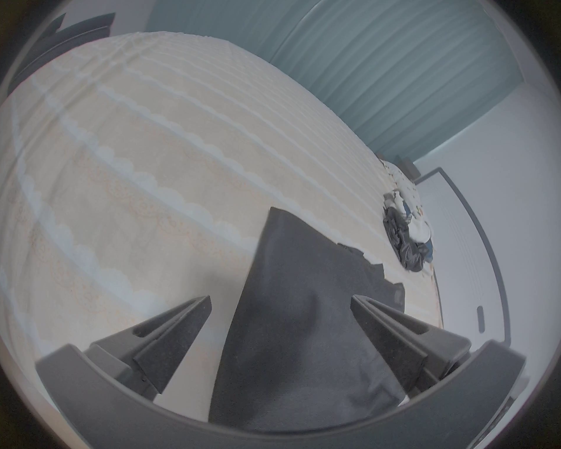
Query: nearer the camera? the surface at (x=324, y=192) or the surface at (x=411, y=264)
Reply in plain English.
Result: It looks like the surface at (x=324, y=192) is nearer.
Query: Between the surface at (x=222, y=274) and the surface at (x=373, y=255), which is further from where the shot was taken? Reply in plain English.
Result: The surface at (x=373, y=255) sits farther back.
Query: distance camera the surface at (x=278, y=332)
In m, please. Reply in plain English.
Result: Estimated at 0.100 metres.
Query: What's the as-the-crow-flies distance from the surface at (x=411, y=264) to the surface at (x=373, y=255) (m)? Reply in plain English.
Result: approx 0.231 metres
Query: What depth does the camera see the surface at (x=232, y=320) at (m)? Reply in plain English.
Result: Roughly 0.098 metres.
